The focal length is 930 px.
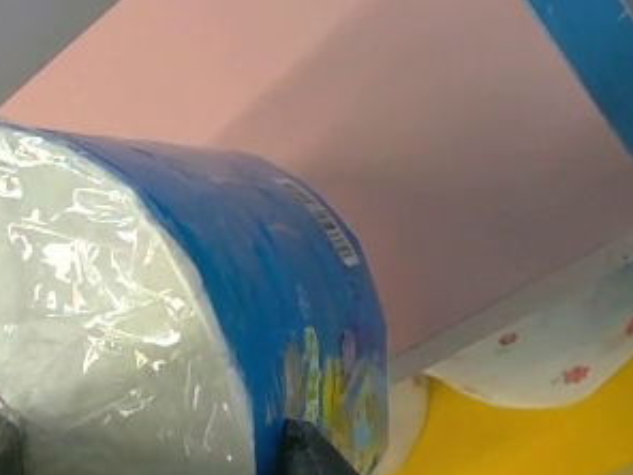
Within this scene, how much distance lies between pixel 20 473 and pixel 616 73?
0.12 meters

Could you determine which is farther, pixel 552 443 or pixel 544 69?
pixel 552 443

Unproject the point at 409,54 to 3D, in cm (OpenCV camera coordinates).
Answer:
(2.4, -4.9, 26.5)

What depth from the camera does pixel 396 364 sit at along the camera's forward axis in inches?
8.94

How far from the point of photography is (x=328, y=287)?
177mm

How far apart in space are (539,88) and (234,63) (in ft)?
0.36

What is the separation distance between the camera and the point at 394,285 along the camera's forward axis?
0.23 meters

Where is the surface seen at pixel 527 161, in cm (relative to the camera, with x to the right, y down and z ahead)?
(4.8, -1.7, 22.8)

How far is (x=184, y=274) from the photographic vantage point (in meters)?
0.12

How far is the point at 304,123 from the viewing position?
0.28 meters

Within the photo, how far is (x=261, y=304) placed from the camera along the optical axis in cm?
14.0

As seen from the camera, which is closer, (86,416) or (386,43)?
(86,416)

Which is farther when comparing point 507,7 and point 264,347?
point 507,7

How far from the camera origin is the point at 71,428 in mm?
130

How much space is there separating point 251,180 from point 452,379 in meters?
0.17

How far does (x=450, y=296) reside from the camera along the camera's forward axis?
22.4 cm
